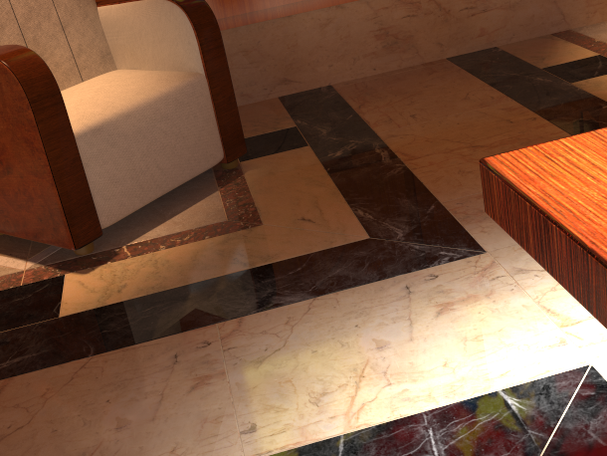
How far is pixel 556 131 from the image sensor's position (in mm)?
2696

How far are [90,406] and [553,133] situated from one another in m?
1.62

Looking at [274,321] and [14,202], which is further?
[14,202]

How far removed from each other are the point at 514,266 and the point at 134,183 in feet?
3.71

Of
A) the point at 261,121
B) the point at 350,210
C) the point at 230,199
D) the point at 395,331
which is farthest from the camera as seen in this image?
the point at 261,121

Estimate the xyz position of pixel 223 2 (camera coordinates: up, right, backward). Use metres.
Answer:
(0.87, -0.31, -3.38)

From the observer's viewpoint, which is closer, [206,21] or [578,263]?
[578,263]

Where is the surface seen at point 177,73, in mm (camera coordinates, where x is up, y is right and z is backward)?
(484, -394, -2737)

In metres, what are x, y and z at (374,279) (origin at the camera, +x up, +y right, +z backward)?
(-0.12, 0.17, -2.07)

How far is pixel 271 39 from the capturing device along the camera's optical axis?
3505 mm

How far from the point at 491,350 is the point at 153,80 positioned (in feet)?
4.67

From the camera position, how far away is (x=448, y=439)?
152 cm

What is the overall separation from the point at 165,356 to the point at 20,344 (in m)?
0.40

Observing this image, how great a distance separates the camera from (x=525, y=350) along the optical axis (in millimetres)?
1709

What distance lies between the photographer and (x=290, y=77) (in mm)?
3580

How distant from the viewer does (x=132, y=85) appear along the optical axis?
2.63 metres

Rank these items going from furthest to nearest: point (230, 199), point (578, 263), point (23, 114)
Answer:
point (230, 199)
point (23, 114)
point (578, 263)

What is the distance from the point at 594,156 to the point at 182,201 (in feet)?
5.78

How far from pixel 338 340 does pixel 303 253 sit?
0.44 metres

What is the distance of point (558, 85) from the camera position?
10.2 ft

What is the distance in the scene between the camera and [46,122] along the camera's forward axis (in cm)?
230

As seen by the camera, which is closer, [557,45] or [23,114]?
[23,114]

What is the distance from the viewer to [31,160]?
7.76 feet
